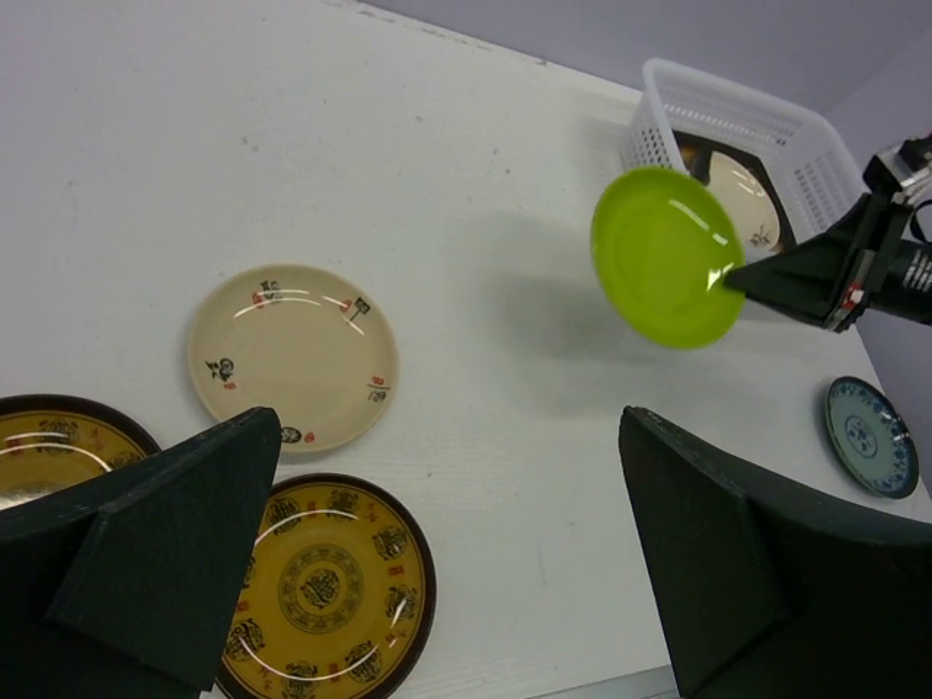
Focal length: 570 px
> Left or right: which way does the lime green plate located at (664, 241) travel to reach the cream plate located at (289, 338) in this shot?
left
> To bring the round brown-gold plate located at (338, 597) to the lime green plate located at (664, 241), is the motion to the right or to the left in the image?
right
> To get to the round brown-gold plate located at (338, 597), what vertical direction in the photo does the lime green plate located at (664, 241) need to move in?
down
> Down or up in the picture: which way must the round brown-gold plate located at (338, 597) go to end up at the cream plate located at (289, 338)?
up
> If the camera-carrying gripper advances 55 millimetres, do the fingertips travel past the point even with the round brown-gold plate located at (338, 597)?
Yes
